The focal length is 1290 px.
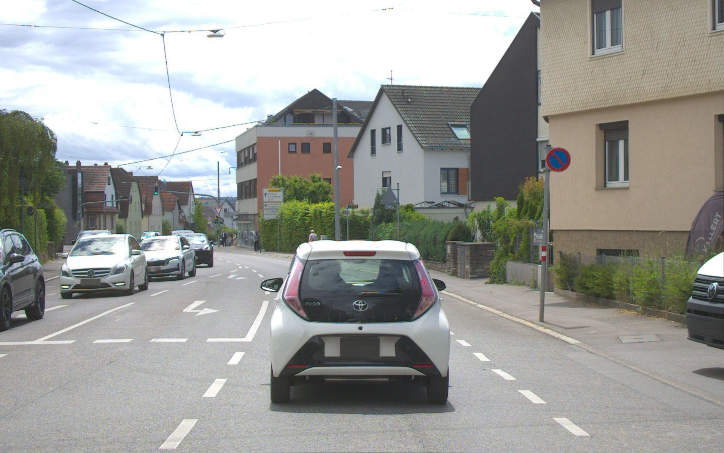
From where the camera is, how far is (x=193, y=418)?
34.1 feet

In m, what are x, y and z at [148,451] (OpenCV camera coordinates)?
(-1.42, 1.54, 8.71)

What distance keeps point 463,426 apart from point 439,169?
6950 centimetres

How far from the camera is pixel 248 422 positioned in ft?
33.6

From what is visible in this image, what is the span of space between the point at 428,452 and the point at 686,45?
17.5m

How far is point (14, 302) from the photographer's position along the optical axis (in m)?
20.7

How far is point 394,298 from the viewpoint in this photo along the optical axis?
1089 centimetres

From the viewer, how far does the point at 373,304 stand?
10.9m

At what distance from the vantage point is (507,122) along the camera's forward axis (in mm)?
56133

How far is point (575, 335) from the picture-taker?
19.4 metres

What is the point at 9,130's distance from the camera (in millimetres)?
43610

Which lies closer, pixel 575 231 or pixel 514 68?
pixel 575 231

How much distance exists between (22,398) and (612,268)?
15.1 meters

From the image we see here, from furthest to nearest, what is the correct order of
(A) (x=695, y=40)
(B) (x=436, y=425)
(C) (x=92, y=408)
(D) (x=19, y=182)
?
(D) (x=19, y=182) → (A) (x=695, y=40) → (C) (x=92, y=408) → (B) (x=436, y=425)

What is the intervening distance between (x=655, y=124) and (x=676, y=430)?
54.5 feet

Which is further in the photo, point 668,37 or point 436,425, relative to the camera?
point 668,37

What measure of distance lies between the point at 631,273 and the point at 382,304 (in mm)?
13020

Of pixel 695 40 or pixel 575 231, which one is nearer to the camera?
pixel 695 40

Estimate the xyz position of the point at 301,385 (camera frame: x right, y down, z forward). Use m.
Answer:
(-0.50, 1.40, 11.15)

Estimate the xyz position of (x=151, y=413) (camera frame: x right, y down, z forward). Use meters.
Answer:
(-1.72, 1.58, 10.68)

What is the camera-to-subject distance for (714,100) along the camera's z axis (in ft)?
79.2

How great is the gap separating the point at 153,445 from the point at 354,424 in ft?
6.31

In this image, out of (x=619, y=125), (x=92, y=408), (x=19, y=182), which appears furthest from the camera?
(x=19, y=182)
